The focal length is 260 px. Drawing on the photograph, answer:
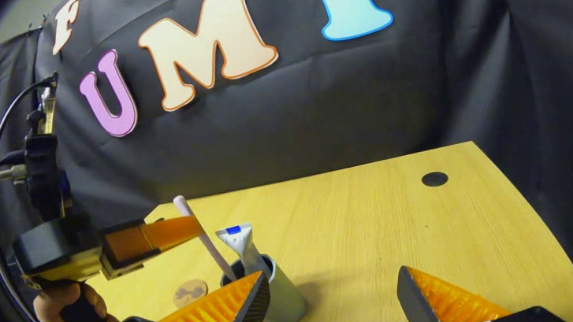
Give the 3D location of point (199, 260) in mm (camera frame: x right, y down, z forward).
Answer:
(-189, 228, 465)

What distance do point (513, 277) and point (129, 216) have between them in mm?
1078

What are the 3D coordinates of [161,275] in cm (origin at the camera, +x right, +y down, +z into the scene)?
(-28.6, 27.1, 45.1)

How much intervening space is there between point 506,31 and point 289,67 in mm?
590

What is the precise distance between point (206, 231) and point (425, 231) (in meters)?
0.48

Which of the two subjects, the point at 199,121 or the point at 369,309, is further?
the point at 199,121

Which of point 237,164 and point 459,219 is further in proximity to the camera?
point 237,164

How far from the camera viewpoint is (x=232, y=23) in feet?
1.81

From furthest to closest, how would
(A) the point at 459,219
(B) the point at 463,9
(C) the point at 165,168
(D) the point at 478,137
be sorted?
(C) the point at 165,168 → (D) the point at 478,137 → (B) the point at 463,9 → (A) the point at 459,219

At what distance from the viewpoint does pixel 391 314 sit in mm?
221

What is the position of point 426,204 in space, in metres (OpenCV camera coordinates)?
(0.238, 0.085, 0.380)

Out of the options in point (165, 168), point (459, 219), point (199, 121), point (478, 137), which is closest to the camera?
point (459, 219)

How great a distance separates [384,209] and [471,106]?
1.310 ft

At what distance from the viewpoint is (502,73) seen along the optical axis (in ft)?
1.41

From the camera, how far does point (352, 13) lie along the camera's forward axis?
1.584 feet

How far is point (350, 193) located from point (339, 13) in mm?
472

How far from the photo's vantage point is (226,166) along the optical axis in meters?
0.73

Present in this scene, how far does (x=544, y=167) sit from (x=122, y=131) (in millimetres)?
1293

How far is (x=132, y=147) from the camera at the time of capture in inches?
28.38

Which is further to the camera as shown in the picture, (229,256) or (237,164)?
(237,164)

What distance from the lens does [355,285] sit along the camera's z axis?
0.944 ft

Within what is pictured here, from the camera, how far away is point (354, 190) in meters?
0.52

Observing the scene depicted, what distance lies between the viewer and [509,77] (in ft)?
1.39
